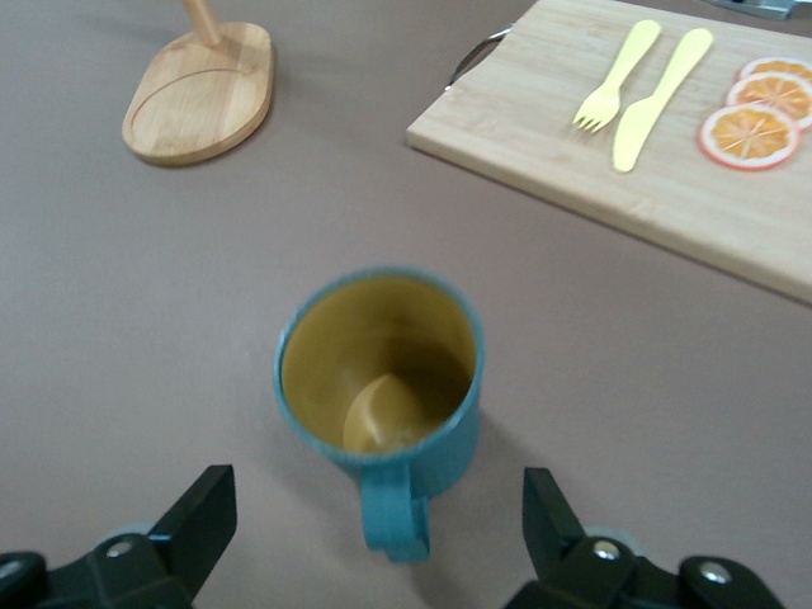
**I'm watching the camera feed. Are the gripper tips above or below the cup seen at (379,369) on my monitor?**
Below

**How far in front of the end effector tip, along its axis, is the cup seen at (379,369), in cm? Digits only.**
10.0

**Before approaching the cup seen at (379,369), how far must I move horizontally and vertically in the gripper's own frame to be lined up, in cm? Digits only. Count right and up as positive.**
(-0.6, 2.2)

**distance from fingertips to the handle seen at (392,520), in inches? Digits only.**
0.5

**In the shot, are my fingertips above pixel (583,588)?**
Yep

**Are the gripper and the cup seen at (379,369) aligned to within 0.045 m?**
Yep

